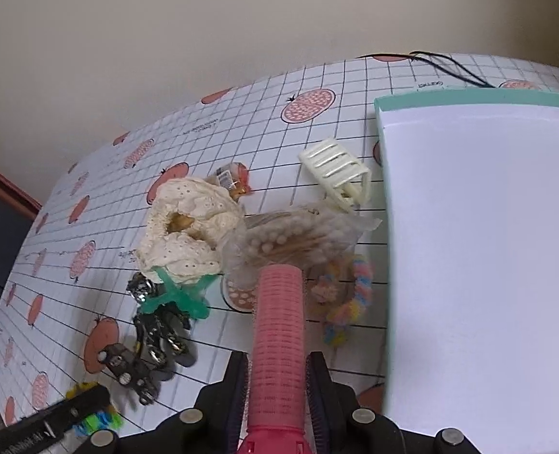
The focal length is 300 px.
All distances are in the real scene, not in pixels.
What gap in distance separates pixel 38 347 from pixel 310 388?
1.549 feet

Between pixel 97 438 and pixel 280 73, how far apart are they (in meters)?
0.467

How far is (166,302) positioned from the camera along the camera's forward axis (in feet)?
0.699

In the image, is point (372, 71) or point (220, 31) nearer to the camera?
point (372, 71)

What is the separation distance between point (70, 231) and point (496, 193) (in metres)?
0.624

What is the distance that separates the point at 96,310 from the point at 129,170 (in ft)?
0.859

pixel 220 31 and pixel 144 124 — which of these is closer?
pixel 220 31

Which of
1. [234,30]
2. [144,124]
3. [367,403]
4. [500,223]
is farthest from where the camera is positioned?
[144,124]

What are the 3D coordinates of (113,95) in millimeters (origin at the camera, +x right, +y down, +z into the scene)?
(-390, -339, 587)

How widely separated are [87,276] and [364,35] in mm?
538

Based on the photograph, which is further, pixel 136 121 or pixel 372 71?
pixel 136 121

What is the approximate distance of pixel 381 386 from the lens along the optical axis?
0.465 feet

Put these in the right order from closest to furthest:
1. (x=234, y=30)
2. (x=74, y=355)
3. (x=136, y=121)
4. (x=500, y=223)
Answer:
(x=500, y=223) < (x=74, y=355) < (x=234, y=30) < (x=136, y=121)

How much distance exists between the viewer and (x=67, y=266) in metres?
0.397

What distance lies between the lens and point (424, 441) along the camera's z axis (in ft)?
0.191

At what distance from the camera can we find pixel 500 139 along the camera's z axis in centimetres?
19.3

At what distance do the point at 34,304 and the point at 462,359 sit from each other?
631 mm

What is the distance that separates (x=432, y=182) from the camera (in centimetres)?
20.0

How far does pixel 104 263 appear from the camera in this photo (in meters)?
0.335

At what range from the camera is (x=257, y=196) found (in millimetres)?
272

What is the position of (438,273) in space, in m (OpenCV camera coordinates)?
(0.098, 0.025, 0.162)

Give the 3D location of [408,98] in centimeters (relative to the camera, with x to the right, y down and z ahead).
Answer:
(11.1, -11.8, 22.7)

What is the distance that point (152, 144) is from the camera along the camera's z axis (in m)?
0.474
